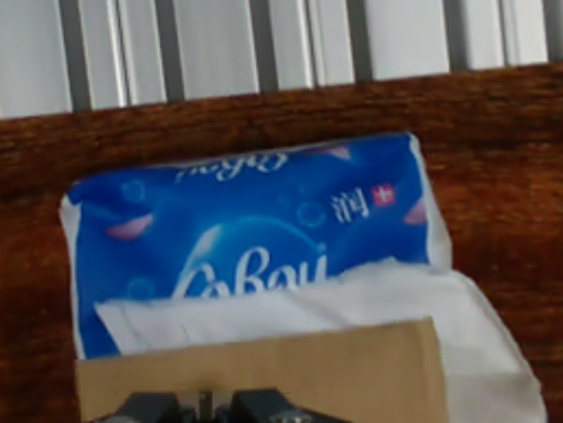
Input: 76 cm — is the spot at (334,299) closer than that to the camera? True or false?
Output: true
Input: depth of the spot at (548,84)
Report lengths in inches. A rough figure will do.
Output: 16 in
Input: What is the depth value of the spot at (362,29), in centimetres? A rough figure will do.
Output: 41 cm
